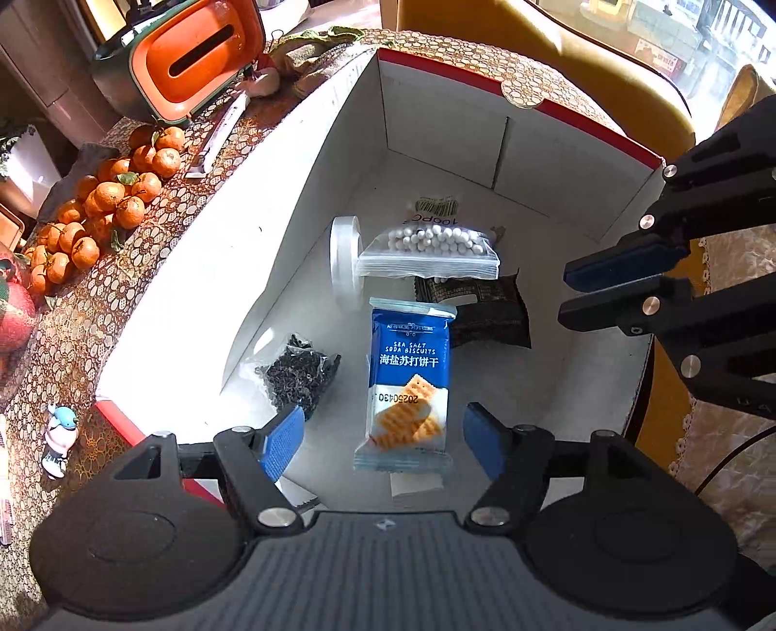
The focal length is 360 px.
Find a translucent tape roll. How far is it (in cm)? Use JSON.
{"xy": [346, 260], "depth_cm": 20.6}
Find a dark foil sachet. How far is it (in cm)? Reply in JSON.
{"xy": [485, 311], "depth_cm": 21.6}
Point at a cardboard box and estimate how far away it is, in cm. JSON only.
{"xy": [301, 204], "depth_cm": 23.3}
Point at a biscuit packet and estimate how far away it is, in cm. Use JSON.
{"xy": [410, 384], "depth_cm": 18.7}
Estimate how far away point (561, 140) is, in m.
0.195
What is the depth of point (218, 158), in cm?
32.5
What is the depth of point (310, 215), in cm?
24.9
